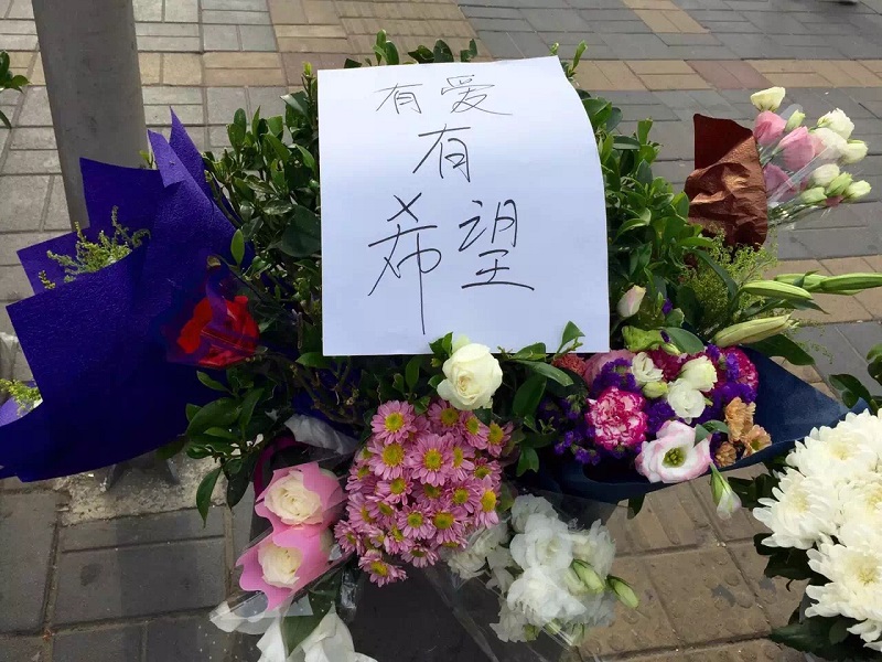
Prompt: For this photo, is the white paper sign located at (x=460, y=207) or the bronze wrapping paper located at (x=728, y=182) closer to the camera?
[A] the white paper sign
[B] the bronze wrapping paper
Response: A

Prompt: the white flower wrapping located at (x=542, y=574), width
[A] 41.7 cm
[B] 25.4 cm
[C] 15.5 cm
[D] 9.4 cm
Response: C

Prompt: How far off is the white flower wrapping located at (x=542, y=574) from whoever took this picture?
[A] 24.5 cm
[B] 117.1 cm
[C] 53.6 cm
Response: B

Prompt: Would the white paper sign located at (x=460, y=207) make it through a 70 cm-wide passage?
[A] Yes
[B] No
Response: A

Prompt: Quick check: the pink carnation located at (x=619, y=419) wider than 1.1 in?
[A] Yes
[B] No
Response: A

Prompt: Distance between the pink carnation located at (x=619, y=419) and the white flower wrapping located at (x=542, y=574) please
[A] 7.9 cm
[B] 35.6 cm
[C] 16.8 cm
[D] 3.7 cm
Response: C

